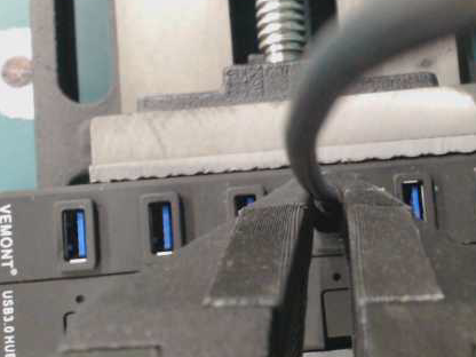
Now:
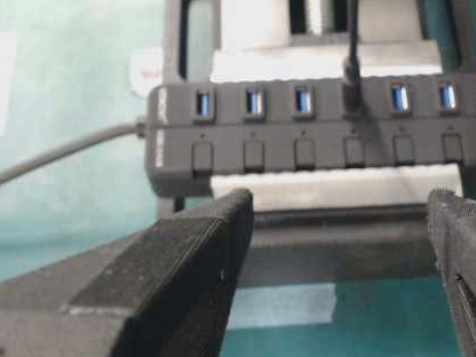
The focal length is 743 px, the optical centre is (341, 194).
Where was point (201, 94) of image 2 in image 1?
[74, 212]
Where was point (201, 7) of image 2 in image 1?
out of view
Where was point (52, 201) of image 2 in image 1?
out of view
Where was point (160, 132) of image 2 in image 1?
[8, 292]
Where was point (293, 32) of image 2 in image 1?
[241, 6]
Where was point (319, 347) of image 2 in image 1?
out of view
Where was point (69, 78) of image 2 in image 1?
out of view
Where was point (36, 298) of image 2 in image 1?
on the gripper
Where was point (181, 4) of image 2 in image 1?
out of view
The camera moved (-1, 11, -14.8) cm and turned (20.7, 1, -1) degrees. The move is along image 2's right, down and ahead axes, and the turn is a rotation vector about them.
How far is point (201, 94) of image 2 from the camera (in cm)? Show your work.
Match in image 1: (74, 212)
Lens distortion: small
Corrected for the turn = (74, 212) rotated by (-20.7, -1, 1) degrees = (35, 491)
Disparity in y = 491 - 94 = 397 px
Pixels from centre = 491 - 194 = 297 px
Depth = (focal length * move down - pixels from centre * move ahead) / disparity = (743 * 11 - 297 * (-14.8)) / 397 = (8173 - (-4395.6)) / 397 = 12568.6 / 397 = 31.7 cm
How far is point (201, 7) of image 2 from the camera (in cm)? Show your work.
Match in image 1: out of view, so can't triangulate
Depth: about 40.8 cm
